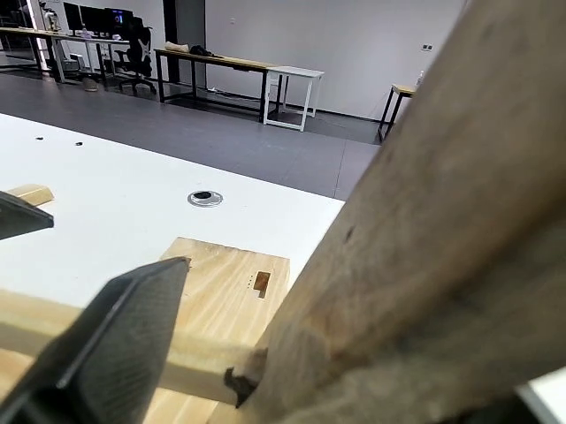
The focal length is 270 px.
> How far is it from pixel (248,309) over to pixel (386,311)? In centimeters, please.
I get 19.1cm.
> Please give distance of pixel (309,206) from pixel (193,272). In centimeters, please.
Just about 20.6cm.
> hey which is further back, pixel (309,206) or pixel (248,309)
The farther one is pixel (309,206).
